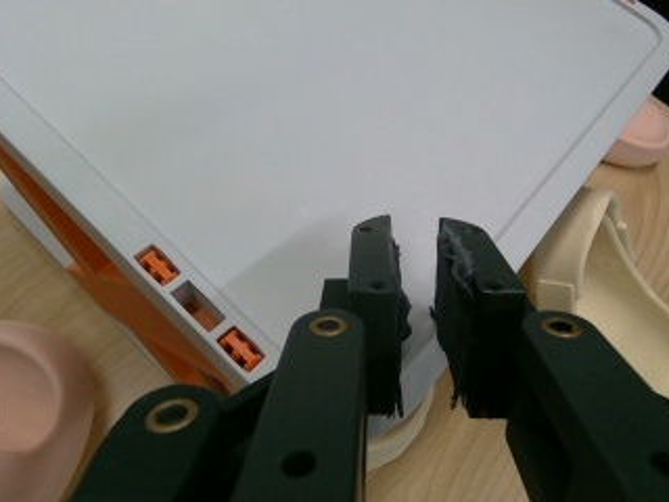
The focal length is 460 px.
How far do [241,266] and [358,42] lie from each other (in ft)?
0.30

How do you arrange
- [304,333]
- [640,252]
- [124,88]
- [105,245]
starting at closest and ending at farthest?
[304,333] < [105,245] < [124,88] < [640,252]

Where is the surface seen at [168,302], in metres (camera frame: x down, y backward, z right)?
(0.011, -0.099, -0.035)

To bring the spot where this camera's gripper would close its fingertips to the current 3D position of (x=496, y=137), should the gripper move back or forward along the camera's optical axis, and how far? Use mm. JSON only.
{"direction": "forward", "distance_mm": 31}

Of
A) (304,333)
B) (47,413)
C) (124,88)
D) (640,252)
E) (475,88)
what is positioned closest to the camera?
(304,333)

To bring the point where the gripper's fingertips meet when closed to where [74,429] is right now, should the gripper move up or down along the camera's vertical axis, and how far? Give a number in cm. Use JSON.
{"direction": "down", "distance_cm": 7.9}

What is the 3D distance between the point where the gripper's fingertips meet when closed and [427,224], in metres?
0.01

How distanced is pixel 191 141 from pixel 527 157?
0.329ft

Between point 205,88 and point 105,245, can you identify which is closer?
point 105,245

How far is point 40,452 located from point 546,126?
0.781 feet

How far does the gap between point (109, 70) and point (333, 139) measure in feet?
0.21

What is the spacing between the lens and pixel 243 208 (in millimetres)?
116

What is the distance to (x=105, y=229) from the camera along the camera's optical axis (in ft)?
0.34

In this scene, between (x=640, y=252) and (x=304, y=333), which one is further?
(x=640, y=252)

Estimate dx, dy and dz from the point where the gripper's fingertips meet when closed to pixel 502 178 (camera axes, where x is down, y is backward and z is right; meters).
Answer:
(-0.024, -0.023, 0.032)

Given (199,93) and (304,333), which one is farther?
(199,93)

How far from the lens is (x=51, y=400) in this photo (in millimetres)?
210

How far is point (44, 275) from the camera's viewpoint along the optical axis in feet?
0.90

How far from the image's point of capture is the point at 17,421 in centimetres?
21.6

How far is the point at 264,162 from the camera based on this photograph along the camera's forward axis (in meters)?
0.12

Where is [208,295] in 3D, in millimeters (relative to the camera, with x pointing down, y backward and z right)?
(10, -101, -27)

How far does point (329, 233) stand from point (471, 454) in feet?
0.69

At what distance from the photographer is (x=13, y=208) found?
28.3 centimetres

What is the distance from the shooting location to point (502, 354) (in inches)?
3.00

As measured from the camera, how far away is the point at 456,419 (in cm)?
26.6

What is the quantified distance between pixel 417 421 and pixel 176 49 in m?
0.17

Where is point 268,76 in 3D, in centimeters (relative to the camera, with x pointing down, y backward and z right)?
(-5.3, -13.9, -2.0)
